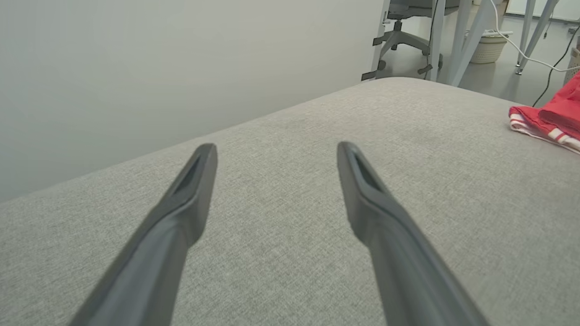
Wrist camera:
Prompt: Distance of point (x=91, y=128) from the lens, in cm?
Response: 42.1 centimeters, roughly.

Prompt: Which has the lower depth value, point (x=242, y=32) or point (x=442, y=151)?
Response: Point (x=442, y=151) is nearer the lens.

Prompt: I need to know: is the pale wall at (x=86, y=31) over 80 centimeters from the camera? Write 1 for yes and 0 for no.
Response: 0

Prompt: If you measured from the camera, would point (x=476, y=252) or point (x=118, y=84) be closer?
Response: Point (x=476, y=252), I think.

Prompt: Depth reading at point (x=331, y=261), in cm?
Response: Depth: 19.1 centimeters.

